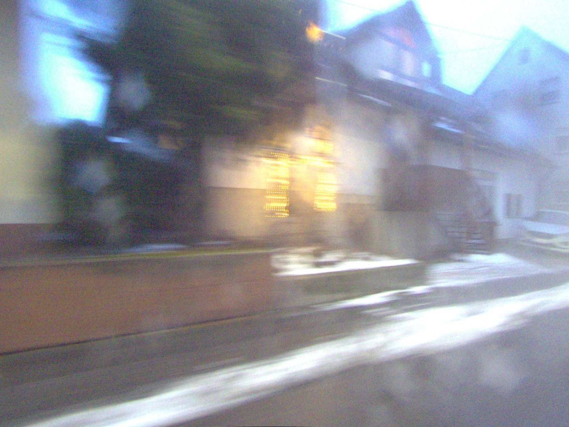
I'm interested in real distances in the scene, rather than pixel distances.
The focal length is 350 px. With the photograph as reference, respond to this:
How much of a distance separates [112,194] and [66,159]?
0.68 metres

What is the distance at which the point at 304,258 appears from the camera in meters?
5.83

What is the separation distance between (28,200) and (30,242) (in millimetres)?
484

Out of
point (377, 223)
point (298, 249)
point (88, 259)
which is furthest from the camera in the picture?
point (377, 223)

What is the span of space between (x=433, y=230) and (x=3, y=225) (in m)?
11.9

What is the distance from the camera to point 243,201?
7.28 meters

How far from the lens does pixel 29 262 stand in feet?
10.9

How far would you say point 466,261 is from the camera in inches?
389

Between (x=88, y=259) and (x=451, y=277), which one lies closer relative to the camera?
(x=88, y=259)

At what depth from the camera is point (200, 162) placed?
17.7 feet

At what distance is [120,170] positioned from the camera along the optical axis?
507 centimetres

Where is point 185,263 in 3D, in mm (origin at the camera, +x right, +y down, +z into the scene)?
(-1214, 588, 4230)

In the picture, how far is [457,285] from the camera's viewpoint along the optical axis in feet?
22.7

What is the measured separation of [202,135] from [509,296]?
18.6 ft

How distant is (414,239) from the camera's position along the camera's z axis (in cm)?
1100

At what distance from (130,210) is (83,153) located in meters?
0.95

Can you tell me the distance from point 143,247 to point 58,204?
4.03 ft

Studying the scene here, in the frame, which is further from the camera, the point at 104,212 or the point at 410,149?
the point at 410,149

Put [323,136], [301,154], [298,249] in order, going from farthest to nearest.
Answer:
[323,136]
[301,154]
[298,249]

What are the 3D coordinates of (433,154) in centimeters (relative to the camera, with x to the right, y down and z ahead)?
(511, -196, 1221)

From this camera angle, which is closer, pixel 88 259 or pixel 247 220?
pixel 88 259

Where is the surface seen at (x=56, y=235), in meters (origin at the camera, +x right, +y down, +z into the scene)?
(-3.27, 0.30, 4.92)

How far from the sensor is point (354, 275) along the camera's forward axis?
5.94 m
